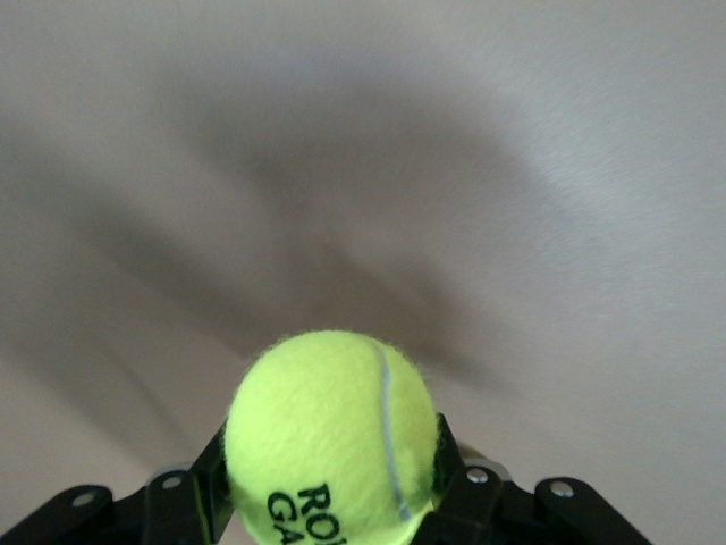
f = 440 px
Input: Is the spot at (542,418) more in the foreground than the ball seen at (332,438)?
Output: No.
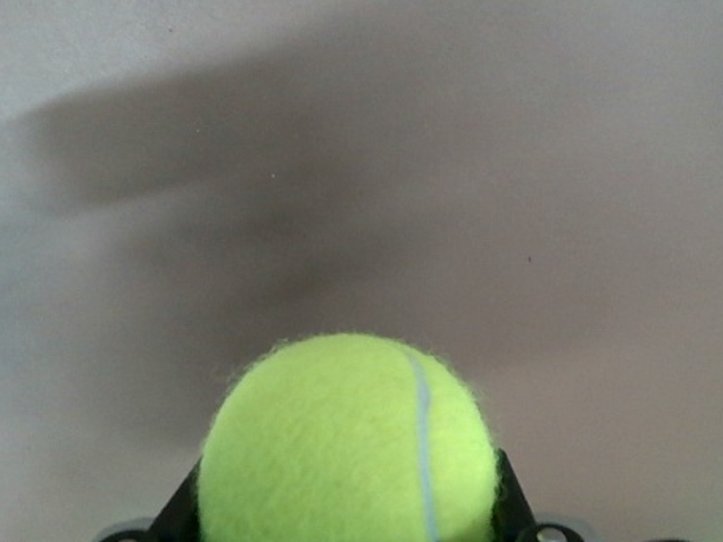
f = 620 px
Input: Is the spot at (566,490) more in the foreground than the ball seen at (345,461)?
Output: No.
